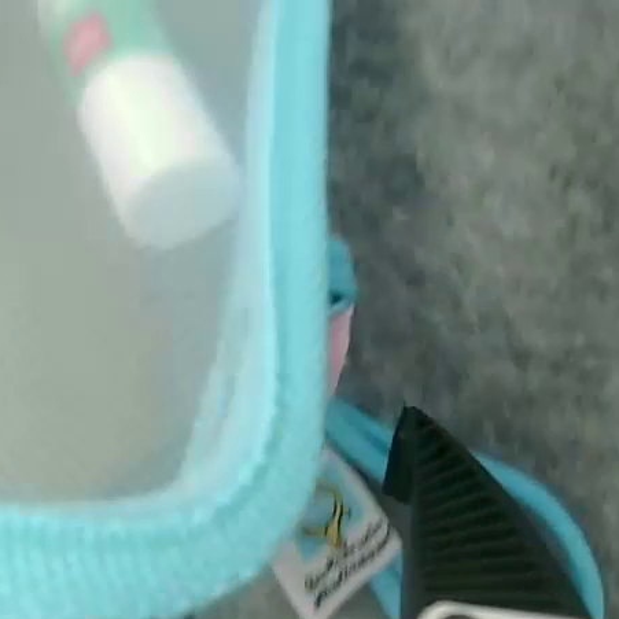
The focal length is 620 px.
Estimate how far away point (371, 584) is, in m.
0.14
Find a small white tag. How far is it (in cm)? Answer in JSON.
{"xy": [345, 541], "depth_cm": 14.6}
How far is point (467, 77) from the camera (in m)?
0.16
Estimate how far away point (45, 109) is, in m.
0.14
